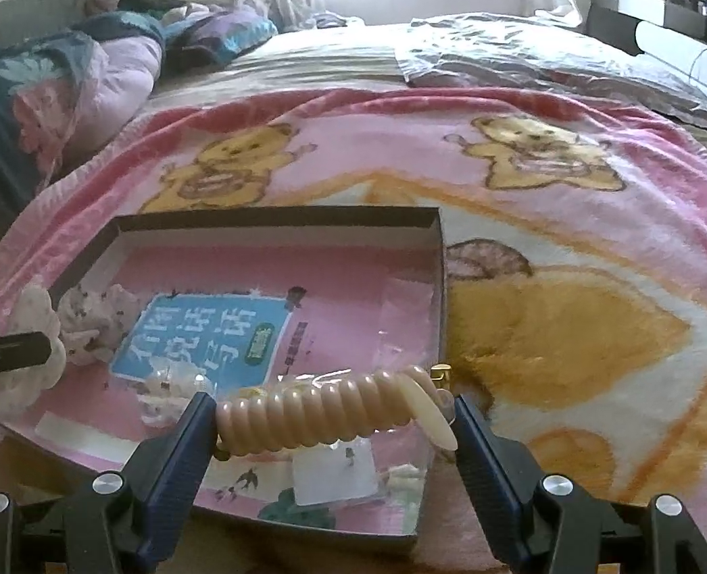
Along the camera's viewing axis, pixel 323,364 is 24.4 centimetres out.
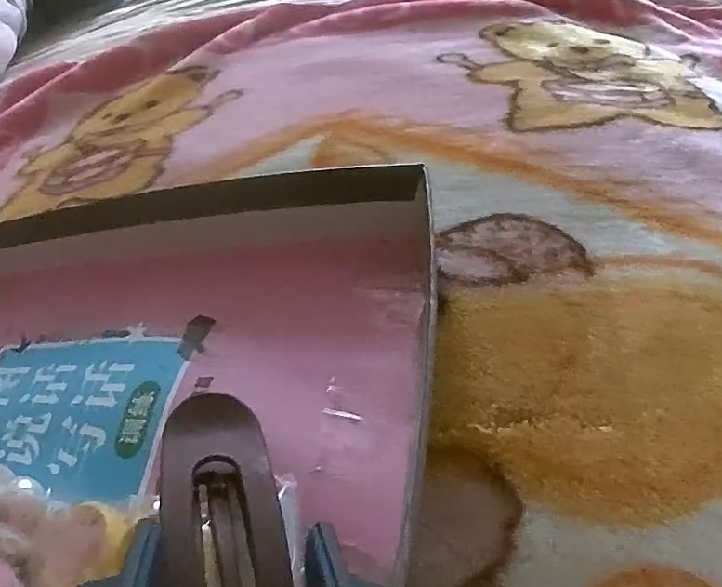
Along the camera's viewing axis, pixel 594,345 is 20.7 centimetres out.
